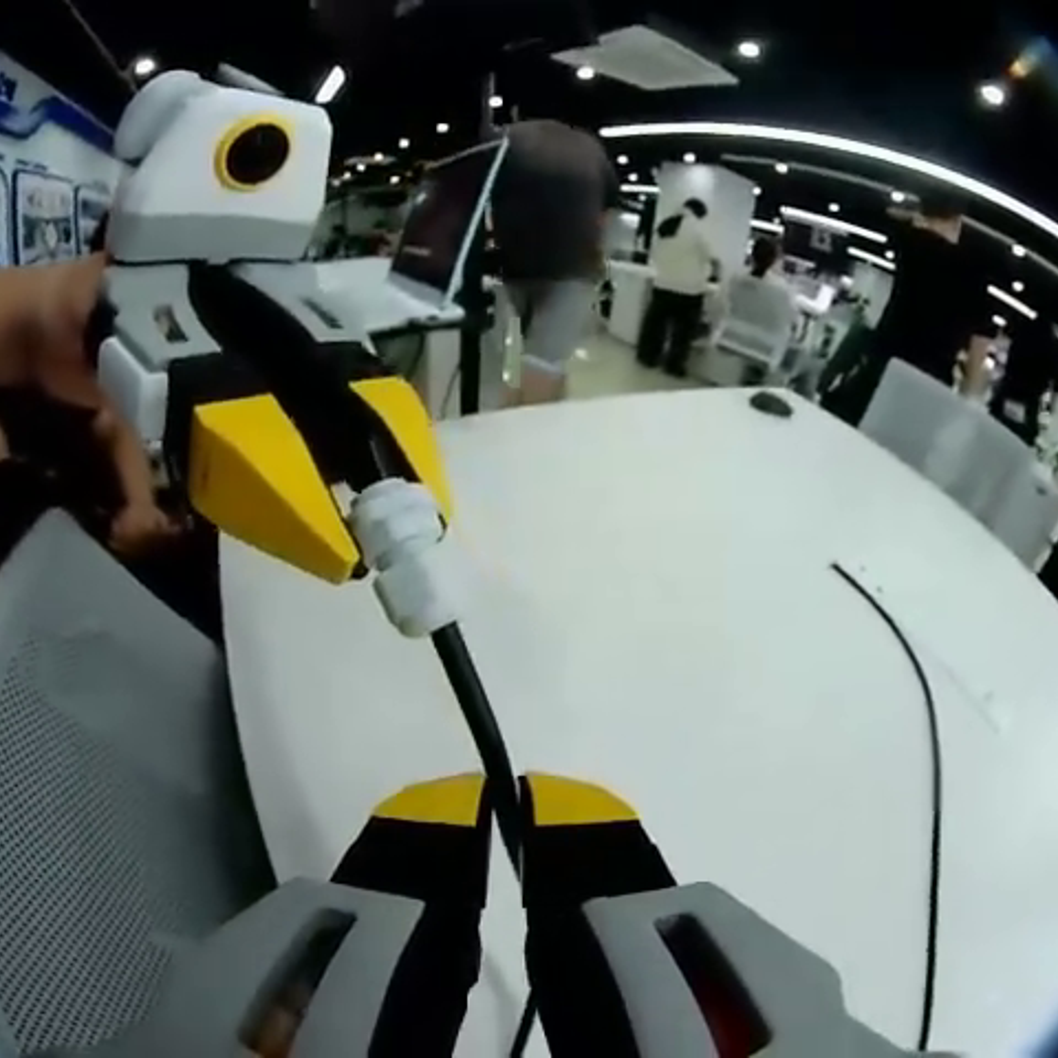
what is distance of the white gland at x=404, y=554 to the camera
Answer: 9 centimeters.
